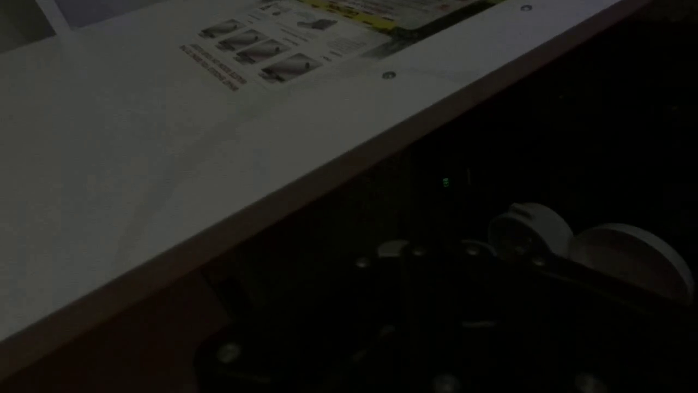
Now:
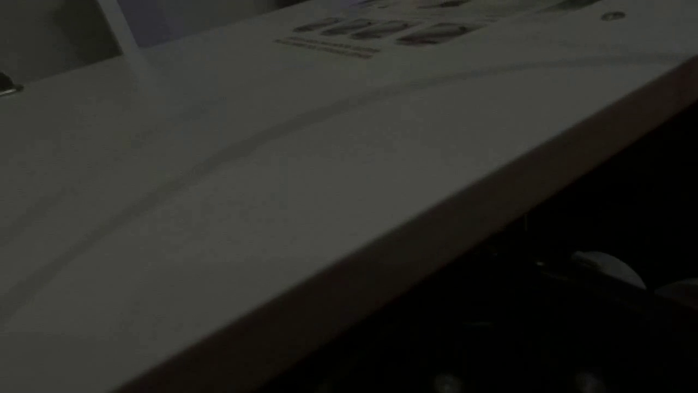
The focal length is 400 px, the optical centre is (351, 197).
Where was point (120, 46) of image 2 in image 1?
[52, 27]
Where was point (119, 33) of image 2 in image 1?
[49, 15]
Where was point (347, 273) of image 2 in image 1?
on the gripper
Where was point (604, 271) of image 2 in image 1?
[536, 220]
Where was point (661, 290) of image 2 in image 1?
[583, 235]
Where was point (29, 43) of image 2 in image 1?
out of view
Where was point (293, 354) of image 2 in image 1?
on the gripper
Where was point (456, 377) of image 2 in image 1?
on the gripper
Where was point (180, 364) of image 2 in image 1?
on the gripper
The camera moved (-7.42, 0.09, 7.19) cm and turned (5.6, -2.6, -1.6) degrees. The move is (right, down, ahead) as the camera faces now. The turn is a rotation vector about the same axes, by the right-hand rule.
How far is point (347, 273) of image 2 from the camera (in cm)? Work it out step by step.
Match in image 1: it moves with the camera, so can't triangulate
Estimated depth ≈ 8.9 cm
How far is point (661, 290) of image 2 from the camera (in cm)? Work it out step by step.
Match in image 1: (583, 235)
Lens distortion: small
Without the rotation = (583, 235) rotated by (-5.6, 2.6, 1.6) degrees = (610, 284)
Shift in x = 610 - 661 = -51 px
Pixels from centre = 610 - 351 = 259 px
Depth = (focal length × move right - pixels from centre × move ahead) / shift = (400 × (-7.42) - 259 × 7.19) / (-51) = (-2968 - 1862.21) / (-51) = -4830.21 / (-51) = 94.7 cm
